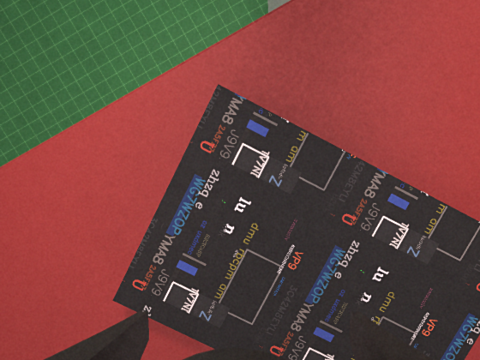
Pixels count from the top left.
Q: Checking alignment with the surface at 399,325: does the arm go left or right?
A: Right
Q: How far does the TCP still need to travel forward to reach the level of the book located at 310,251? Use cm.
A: About 6.4 cm
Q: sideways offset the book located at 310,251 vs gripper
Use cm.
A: Right: 3.5 cm
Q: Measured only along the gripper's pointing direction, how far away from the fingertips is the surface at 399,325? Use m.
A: About 0.062 m
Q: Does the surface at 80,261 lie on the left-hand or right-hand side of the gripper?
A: Left
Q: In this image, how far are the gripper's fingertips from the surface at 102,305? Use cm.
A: About 15.1 cm
